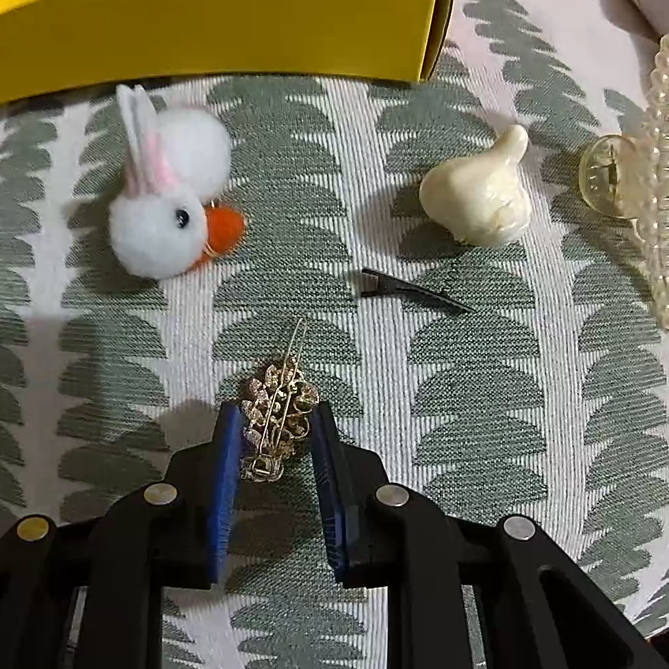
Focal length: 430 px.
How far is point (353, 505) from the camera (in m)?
0.077
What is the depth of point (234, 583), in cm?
12.3
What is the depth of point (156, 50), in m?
0.143
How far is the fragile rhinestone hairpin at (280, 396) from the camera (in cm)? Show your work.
Real size ≈ 5.5 cm
Opposite edges: (256, 482), (304, 318)
Size in pixels = √((304 − 256)² + (482 − 318)²) = 171 px
Depth = focal length × real size ÷ size in pixels = 430 × 5.5 ÷ 171 = 13.8 cm
